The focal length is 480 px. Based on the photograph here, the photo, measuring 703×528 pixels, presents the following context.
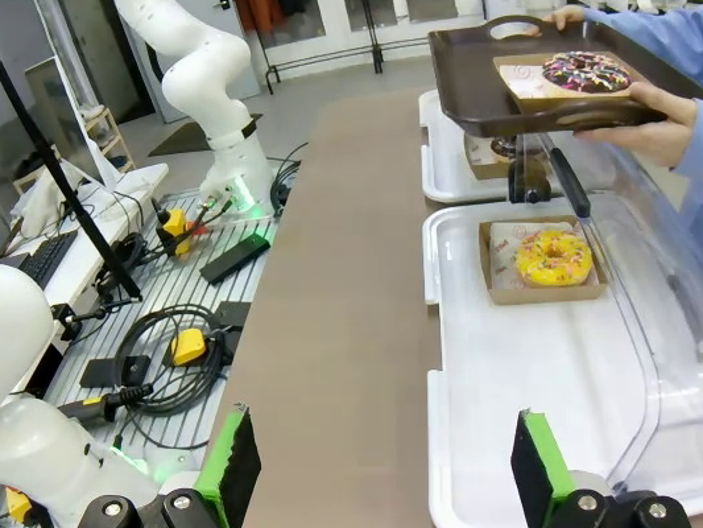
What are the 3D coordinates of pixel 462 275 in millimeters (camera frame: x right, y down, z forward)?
(137, 13, 582)

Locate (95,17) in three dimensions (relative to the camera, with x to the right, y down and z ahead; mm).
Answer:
(-2671, -2599, 4023)

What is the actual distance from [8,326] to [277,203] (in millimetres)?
760

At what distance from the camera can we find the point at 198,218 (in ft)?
3.46

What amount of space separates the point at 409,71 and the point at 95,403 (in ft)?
12.13

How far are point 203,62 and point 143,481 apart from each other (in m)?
0.79

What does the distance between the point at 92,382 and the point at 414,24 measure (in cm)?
416.8

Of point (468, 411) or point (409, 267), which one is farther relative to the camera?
point (409, 267)

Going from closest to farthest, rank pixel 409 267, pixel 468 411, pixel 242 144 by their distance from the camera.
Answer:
pixel 468 411 → pixel 409 267 → pixel 242 144

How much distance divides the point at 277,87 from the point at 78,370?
3857mm

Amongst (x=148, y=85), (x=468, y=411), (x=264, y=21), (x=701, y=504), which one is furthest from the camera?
(x=148, y=85)

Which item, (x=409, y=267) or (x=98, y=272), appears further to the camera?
(x=98, y=272)

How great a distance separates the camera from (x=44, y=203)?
1177mm

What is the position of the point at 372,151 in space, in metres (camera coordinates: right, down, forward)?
(0.040, -0.220, 0.912)

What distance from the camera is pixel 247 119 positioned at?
1.03 m

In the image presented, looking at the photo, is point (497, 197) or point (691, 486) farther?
point (497, 197)

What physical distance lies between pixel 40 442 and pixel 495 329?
51.1 centimetres

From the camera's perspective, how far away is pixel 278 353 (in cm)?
56.4

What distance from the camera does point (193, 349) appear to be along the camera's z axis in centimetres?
76.4

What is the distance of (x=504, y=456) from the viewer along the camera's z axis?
15.40 inches

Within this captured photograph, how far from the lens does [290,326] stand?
23.35 inches

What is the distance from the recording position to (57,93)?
35.04 inches

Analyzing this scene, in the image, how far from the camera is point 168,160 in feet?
11.20
